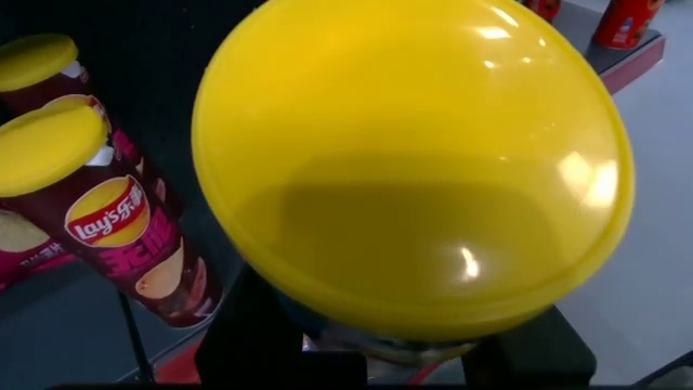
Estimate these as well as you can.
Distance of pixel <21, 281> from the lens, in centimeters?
roughly 39 centimeters

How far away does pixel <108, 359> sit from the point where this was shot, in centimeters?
roughly 32 centimeters

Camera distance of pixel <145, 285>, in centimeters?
roughly 26 centimeters

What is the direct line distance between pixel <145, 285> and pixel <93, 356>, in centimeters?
roughly 14 centimeters

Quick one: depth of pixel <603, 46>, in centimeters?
roughly 57 centimeters

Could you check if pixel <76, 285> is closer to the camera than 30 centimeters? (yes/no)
no

